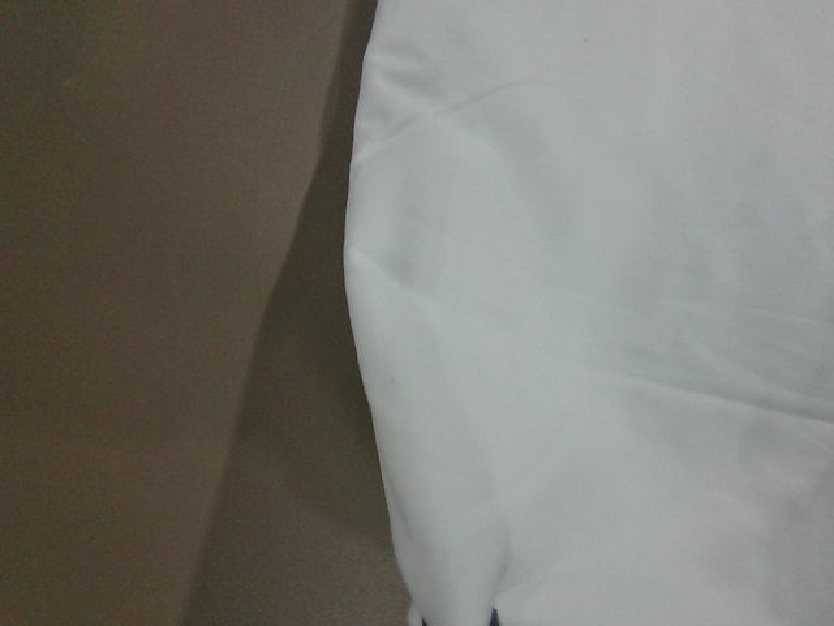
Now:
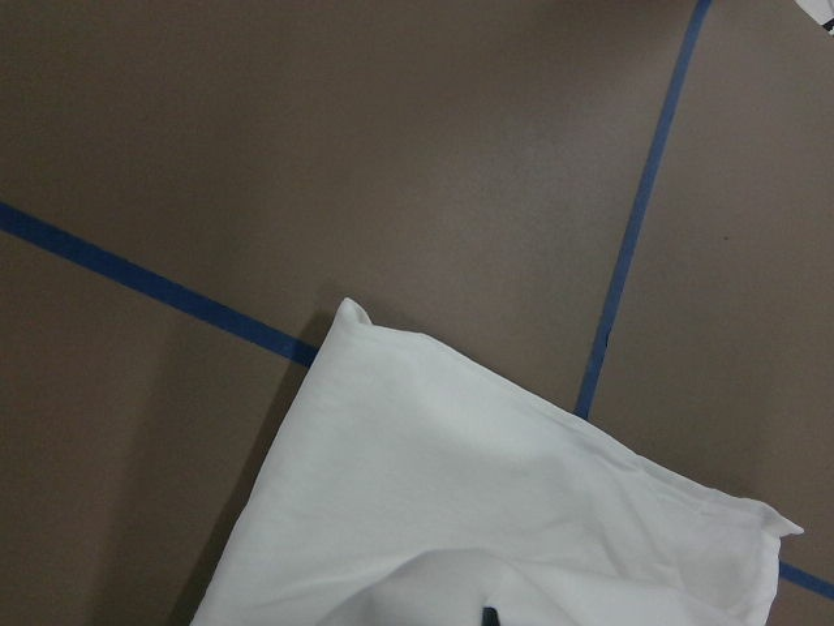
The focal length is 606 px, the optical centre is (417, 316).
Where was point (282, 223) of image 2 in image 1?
out of view
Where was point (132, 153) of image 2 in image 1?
out of view
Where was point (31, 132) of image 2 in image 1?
out of view
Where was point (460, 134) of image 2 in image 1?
out of view
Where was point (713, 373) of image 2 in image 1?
out of view
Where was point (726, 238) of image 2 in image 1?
out of view
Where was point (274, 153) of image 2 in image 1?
out of view
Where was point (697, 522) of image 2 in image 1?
out of view
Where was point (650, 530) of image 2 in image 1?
out of view
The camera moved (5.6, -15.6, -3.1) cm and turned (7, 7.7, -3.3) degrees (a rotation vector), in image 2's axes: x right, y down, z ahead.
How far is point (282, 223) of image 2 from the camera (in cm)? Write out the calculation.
Same point in image 1: out of view, so can't triangulate
Depth ≈ 28.7 cm
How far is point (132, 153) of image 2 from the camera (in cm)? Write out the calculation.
Same point in image 1: out of view, so can't triangulate
Depth ≈ 26.4 cm
